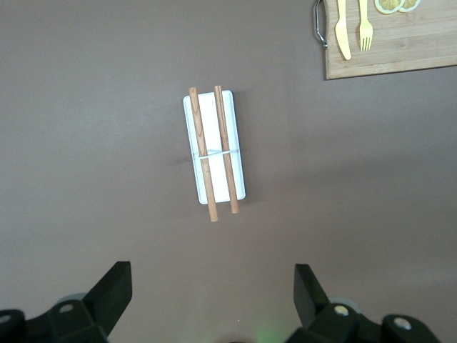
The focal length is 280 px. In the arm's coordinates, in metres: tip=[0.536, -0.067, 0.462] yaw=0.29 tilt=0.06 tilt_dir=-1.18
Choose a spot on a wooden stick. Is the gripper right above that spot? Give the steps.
Wooden stick: at (218, 89)
Going straight down, the gripper lands at: (224, 175)
Error right in the image ≈ -0.007 m
Error up in the image ≈ 0.162 m
Image right, in the arm's axes = (cos(yaw), sin(yaw)) = (cos(0.29), sin(0.29)) = (0.958, 0.286)
Image up, in the arm's axes = (-sin(yaw), cos(yaw)) = (-0.286, 0.958)
Move = error right × image right + error up × image up = -0.007 × (0.958, 0.286) + 0.162 × (-0.286, 0.958) = (-0.053, 0.153) m
New position = tip + move = (0.536, -0.067) + (-0.053, 0.153) = (0.483, 0.086) m
Length of the move = √((-0.053)² + 0.153²) = 0.162 m
Lined up (within 0.02 m)? 0.162 ≥ 0.02, so no
